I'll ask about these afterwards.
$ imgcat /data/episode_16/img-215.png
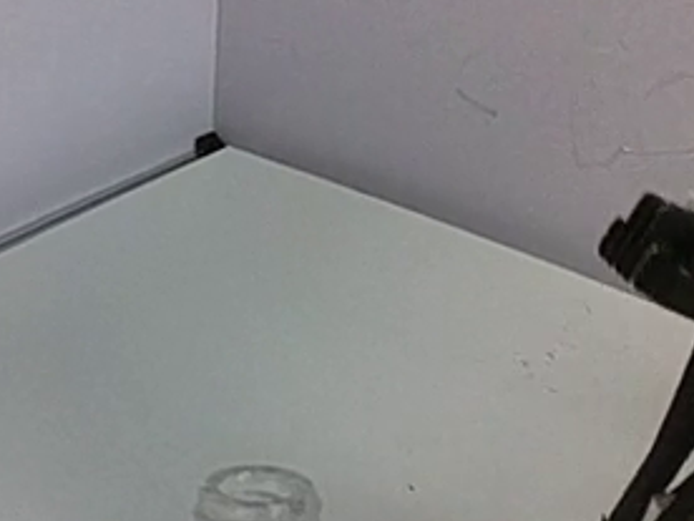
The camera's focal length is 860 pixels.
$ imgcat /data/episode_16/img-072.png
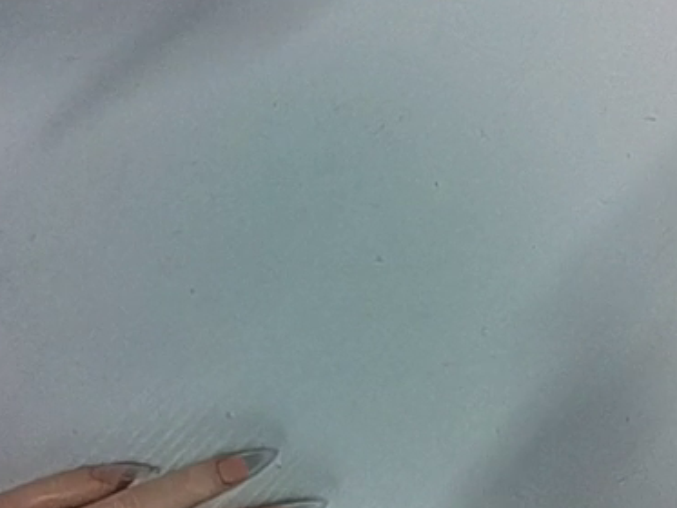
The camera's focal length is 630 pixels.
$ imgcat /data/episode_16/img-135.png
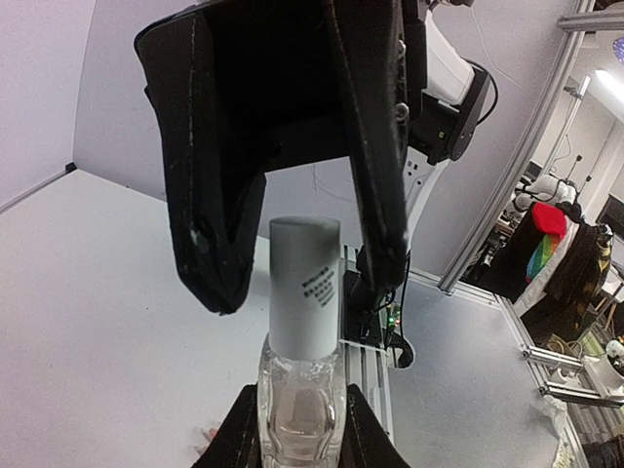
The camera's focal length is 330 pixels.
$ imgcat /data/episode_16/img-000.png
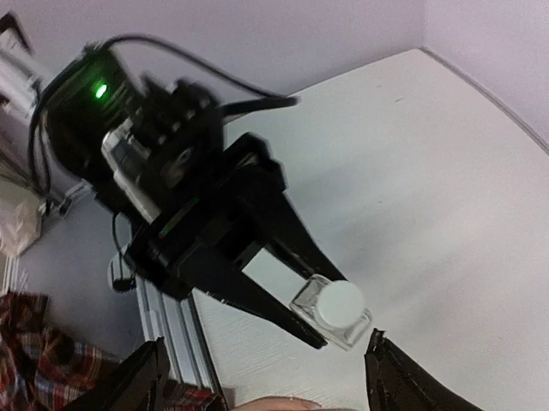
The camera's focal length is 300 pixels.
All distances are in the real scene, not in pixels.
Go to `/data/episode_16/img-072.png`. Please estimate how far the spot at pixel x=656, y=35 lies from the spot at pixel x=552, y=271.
About 14.5cm

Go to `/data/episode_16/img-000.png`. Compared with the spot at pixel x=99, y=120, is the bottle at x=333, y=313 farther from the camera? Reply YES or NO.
NO

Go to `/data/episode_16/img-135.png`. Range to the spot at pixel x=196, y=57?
About 7.4cm

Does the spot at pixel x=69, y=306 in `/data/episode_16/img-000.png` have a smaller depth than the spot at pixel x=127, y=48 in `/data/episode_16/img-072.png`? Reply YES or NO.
NO

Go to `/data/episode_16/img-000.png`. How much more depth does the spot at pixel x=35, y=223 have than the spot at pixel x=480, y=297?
About 30.5cm

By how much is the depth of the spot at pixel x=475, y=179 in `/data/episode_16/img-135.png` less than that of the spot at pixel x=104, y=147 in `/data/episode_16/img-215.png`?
12.9cm

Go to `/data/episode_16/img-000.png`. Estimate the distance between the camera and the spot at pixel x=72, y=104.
About 13.7cm

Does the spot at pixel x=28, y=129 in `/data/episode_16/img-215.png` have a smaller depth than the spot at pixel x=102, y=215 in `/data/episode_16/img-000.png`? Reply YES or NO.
NO

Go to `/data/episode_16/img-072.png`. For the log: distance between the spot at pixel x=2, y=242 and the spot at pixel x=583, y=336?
About 27.7cm

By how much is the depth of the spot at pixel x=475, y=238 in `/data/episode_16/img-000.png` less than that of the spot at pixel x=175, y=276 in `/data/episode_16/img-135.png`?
18.4cm

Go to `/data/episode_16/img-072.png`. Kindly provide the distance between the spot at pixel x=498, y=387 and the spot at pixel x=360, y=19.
About 19.5cm

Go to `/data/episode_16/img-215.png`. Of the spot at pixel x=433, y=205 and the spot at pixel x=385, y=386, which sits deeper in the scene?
The spot at pixel x=433, y=205

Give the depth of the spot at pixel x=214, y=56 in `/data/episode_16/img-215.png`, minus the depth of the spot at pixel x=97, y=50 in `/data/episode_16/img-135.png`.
29.8cm

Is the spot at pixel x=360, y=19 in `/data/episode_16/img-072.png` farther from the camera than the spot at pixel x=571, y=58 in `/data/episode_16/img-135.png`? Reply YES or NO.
NO

